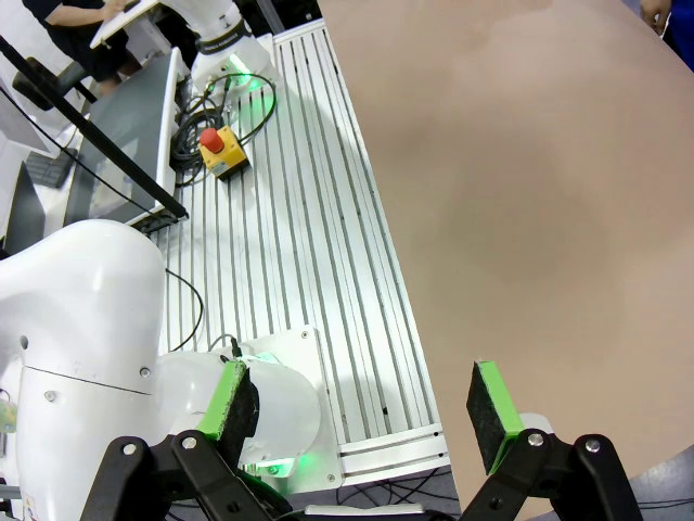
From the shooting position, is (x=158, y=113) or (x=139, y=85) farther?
(x=139, y=85)

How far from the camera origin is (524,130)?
0.453 m

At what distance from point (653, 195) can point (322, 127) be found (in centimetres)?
60.1

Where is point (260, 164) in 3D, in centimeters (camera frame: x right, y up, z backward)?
(-18.0, 20.4, -75.5)

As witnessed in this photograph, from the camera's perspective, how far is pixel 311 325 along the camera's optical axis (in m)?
0.592

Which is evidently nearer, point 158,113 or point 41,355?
point 41,355

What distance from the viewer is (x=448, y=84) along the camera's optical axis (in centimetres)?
51.6

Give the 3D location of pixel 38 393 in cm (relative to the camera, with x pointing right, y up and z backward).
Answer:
(-20.4, -8.4, -18.7)

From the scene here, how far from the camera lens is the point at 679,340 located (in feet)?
1.013

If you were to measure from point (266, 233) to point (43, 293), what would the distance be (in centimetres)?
49.3

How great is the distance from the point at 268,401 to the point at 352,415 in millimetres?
154

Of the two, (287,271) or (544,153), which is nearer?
(544,153)

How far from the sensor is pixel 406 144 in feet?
1.616

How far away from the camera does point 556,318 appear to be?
36.3 cm

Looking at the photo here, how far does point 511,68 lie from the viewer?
0.498 meters

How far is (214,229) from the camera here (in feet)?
2.374

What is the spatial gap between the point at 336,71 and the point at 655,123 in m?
0.661
